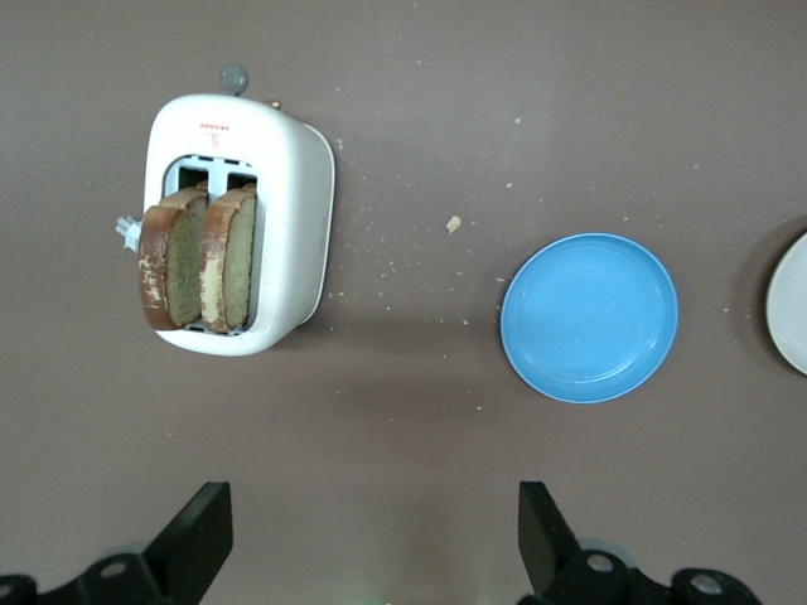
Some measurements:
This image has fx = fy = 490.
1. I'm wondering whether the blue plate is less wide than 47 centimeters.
yes
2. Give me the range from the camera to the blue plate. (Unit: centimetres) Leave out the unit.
56.8
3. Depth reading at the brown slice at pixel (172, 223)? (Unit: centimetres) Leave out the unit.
35.1
